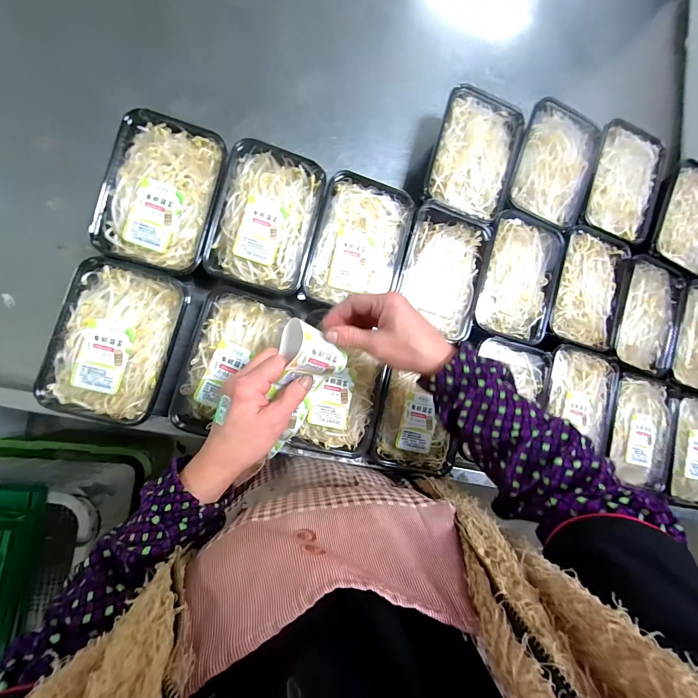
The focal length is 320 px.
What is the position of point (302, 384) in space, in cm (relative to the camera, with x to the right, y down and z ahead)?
(-4.6, 3.5, 32.3)

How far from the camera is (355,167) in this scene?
50.0 centimetres

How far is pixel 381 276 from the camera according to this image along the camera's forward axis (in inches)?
17.18

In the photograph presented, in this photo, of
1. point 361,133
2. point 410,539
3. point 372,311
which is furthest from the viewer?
point 361,133

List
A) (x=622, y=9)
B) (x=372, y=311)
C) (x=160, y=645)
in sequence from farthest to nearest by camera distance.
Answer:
(x=622, y=9)
(x=372, y=311)
(x=160, y=645)

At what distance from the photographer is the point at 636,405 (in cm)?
51.1

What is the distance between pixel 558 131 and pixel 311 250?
413 millimetres

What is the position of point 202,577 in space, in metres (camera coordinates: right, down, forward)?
(-0.100, 0.156, 0.221)

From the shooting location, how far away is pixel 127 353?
376 millimetres

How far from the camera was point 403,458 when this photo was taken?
449mm

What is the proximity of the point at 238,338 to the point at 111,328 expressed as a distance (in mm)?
139

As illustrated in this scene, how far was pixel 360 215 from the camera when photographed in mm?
439

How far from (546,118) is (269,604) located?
66.7 centimetres

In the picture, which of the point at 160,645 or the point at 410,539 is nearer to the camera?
the point at 160,645

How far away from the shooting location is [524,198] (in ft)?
1.574

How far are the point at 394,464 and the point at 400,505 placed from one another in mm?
178

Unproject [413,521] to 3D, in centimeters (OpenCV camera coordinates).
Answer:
(5.1, 13.5, 25.4)

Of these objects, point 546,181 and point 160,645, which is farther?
point 546,181

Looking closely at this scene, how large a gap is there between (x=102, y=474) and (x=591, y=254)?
3.448 ft

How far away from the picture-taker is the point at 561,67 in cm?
68.2

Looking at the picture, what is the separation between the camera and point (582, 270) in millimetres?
494

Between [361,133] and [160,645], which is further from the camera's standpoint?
[361,133]

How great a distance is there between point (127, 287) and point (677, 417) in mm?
833
